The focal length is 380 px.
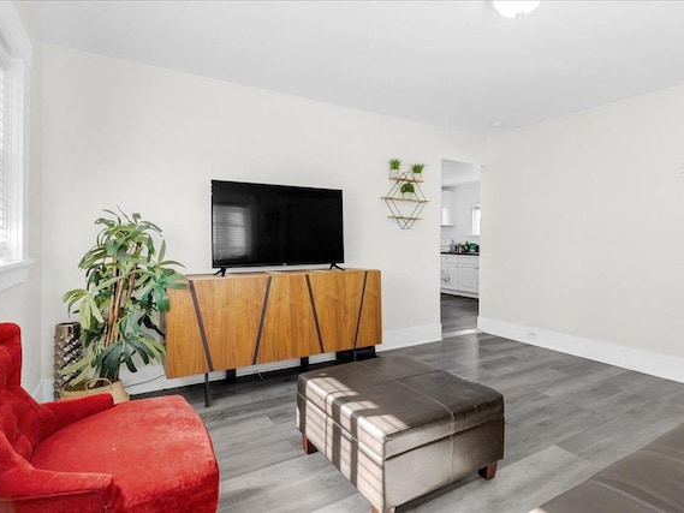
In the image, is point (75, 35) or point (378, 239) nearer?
point (75, 35)

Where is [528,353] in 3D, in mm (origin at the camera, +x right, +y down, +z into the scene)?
(1984, 1040, 4117)

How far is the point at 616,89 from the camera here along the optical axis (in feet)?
11.7

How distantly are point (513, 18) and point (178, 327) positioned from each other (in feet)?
9.72

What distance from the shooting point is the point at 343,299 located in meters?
3.32

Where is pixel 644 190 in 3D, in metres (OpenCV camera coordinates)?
(2.85, -0.62, 3.68)

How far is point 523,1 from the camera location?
2.13m

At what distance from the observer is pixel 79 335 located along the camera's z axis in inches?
99.8

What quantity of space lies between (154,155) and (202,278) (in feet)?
3.56

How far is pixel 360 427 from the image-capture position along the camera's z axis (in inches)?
62.9

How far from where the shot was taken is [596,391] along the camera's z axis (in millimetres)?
3110

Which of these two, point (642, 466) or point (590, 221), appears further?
point (590, 221)

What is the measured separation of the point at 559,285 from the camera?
14.2 feet

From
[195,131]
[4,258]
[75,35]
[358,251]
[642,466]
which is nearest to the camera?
[642,466]

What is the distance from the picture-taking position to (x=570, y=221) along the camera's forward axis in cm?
423

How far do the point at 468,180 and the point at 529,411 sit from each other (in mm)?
6556

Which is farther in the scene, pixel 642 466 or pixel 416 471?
pixel 416 471

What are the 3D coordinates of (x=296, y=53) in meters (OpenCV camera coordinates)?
(-0.35, -1.52, 2.82)

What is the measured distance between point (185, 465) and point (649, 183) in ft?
14.4

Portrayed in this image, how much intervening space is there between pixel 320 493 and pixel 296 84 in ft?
10.2

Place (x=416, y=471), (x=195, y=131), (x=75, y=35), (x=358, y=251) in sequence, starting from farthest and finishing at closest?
(x=358, y=251) → (x=195, y=131) → (x=75, y=35) → (x=416, y=471)

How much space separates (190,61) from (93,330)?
211cm

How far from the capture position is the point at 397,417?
159 cm
